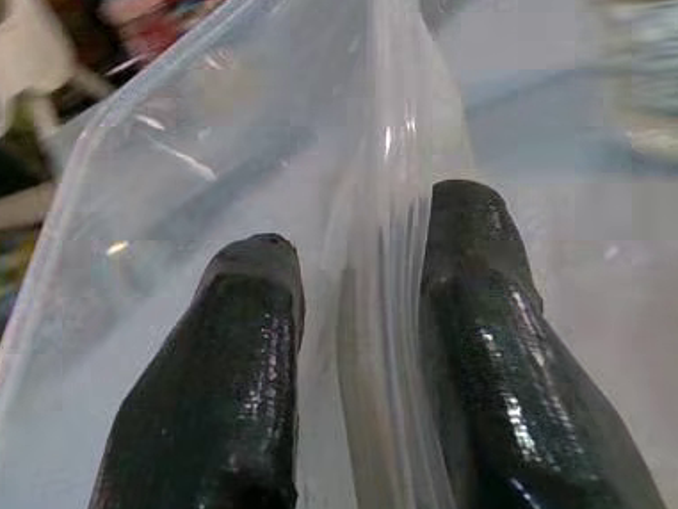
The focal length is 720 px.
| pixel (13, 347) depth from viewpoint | 19 cm |
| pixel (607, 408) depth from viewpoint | 7 cm |
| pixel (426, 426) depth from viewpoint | 8 cm |
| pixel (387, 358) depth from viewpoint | 8 cm |
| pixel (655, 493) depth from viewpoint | 6 cm |
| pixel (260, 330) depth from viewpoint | 7 cm |
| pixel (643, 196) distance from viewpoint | 22 cm |
